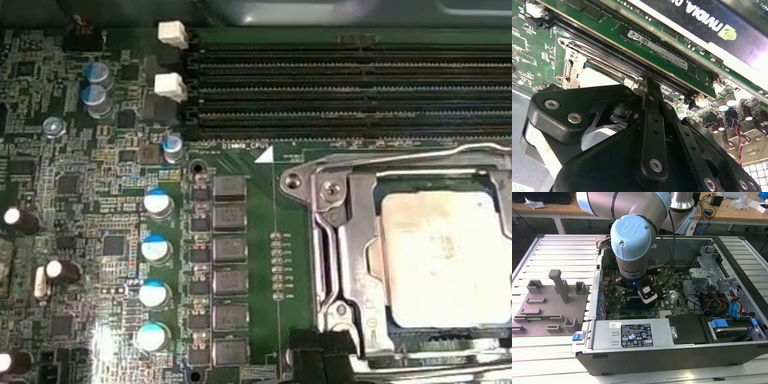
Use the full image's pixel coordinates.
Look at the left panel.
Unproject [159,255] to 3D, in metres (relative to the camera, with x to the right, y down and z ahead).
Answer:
(-0.030, 0.019, 0.170)

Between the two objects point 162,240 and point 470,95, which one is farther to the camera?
point 470,95

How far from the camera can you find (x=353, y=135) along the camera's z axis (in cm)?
19.0

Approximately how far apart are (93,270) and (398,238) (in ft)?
0.325

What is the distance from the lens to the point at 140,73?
0.649 ft

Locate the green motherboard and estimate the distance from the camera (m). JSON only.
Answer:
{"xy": [101, 224], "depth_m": 0.182}

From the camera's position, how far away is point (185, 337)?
172mm

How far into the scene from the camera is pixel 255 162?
188 millimetres

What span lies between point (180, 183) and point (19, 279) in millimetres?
59

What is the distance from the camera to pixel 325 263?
0.572ft

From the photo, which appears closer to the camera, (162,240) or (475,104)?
(162,240)

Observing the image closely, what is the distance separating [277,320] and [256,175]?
4.9 centimetres

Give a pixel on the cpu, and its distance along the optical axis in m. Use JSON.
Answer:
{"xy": [448, 259], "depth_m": 0.171}

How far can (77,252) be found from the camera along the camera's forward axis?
179mm

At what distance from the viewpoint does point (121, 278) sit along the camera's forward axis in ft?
0.579

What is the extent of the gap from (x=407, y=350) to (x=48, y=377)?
107mm

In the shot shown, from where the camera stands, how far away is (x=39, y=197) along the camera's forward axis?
0.184m

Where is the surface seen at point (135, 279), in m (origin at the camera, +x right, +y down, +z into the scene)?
(-0.039, 0.028, 0.177)
